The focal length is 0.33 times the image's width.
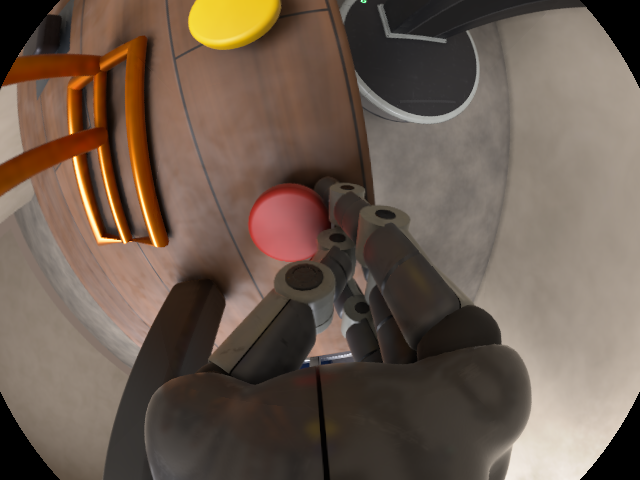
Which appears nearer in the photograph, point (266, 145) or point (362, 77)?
point (266, 145)

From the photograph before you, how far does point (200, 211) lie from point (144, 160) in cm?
6.8

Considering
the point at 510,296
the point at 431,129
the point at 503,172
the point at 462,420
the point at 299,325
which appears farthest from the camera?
the point at 510,296

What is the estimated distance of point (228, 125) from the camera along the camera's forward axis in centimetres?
13.0

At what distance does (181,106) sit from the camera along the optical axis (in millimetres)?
115

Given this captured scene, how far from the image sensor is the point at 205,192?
0.509 ft

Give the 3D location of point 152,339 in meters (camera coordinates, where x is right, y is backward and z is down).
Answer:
(-0.145, -0.130, 0.086)

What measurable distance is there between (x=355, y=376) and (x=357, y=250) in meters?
0.071

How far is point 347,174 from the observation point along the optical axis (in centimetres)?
15.7

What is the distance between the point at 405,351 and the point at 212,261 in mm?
187

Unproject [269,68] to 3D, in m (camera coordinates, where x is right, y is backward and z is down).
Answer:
(-0.035, -0.110, -0.118)

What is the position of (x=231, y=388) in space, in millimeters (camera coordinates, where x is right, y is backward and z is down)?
(-20, -37, 33)

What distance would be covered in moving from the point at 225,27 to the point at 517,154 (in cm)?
153.0

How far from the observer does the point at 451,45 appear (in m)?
0.437

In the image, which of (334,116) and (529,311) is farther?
(529,311)

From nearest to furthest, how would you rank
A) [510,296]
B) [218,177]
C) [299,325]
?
[299,325]
[218,177]
[510,296]

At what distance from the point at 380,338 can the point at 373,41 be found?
79.3cm

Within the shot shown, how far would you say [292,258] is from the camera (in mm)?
149

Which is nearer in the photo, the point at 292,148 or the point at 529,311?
the point at 292,148

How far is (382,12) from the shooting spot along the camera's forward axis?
38.7cm

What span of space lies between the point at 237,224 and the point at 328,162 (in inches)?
3.59

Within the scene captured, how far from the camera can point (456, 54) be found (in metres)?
0.456

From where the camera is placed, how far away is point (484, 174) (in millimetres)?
981
